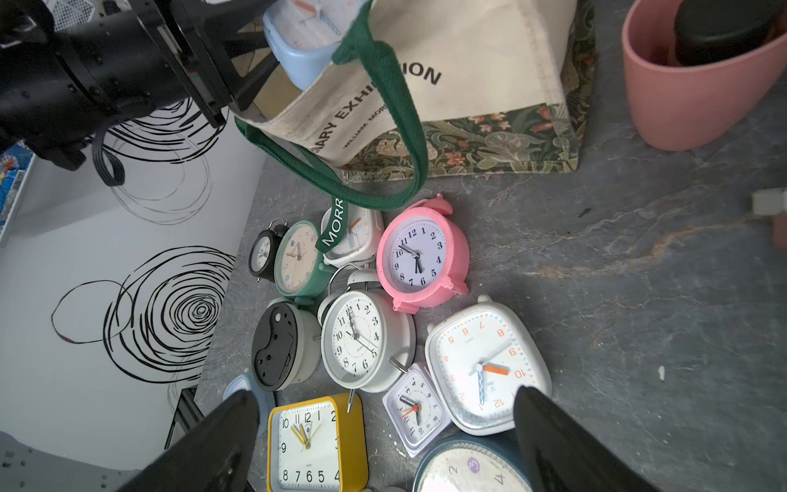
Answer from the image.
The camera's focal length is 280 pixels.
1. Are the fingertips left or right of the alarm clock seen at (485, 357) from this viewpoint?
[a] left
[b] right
a
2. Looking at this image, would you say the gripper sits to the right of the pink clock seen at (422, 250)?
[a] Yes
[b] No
b
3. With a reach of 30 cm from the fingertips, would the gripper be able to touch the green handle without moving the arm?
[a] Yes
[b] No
a
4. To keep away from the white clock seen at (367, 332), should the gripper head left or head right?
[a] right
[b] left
a
